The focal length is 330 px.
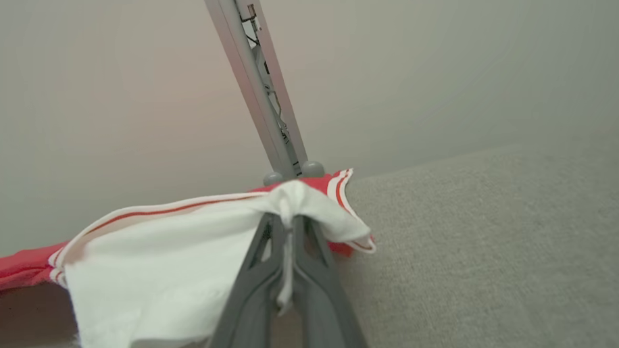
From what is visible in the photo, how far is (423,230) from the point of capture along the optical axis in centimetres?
27.2

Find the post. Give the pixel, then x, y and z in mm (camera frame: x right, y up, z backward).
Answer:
(251,65), at (-86, 159, -479)

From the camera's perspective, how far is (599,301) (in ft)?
0.649

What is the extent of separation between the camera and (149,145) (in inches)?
21.25

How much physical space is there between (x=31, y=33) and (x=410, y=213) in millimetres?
563

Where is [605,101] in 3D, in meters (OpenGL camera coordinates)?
(0.428, 0.105, -0.500)

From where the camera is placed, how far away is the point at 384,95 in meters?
0.504

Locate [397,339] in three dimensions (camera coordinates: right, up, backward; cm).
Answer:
(5.0, -9.6, -20.1)

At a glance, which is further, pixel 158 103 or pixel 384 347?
pixel 158 103

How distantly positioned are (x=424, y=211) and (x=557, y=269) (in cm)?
8.7

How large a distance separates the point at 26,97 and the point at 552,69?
0.795 meters

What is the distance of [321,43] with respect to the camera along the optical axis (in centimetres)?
46.4

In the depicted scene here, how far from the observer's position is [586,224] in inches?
9.56

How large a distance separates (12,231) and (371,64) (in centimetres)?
78.5

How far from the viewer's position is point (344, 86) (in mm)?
498

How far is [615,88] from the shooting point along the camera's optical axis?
1.601ft

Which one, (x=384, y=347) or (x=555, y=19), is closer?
(x=384, y=347)

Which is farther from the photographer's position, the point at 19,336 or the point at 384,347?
the point at 19,336
